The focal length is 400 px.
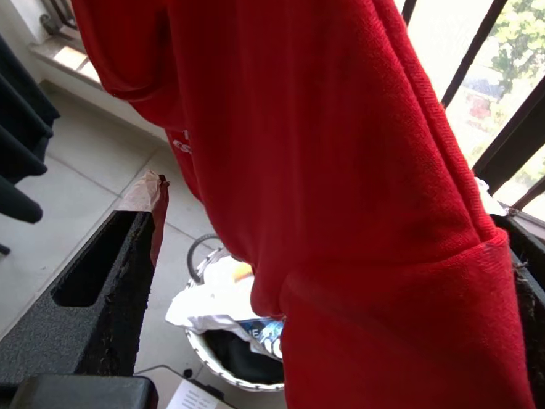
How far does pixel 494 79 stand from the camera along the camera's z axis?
2.458 ft

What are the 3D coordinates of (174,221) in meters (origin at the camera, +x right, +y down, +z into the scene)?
(-0.346, 0.057, 1.407)

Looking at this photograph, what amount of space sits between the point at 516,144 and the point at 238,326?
0.71 meters

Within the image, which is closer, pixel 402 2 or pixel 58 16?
pixel 402 2

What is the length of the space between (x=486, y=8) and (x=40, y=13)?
1.45 meters

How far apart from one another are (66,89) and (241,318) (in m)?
1.29

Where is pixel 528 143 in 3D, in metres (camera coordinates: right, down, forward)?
(0.509, -0.122, 0.790)

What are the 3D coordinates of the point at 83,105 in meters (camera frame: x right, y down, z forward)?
(-0.799, -0.418, 1.681)

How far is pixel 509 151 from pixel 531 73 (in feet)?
0.58

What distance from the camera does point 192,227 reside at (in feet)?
4.58

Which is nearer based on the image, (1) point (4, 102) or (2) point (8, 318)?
(1) point (4, 102)

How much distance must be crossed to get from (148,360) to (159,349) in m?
0.04

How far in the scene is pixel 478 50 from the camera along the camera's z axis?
2.242 ft

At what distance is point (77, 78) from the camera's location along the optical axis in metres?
1.44

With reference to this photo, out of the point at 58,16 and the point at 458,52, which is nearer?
the point at 458,52

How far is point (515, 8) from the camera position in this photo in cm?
62.6

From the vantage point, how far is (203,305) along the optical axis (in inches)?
36.62

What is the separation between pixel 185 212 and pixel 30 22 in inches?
33.78

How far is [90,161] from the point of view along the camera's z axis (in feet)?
5.10

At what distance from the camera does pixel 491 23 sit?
63.7 centimetres

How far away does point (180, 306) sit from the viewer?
0.95 metres
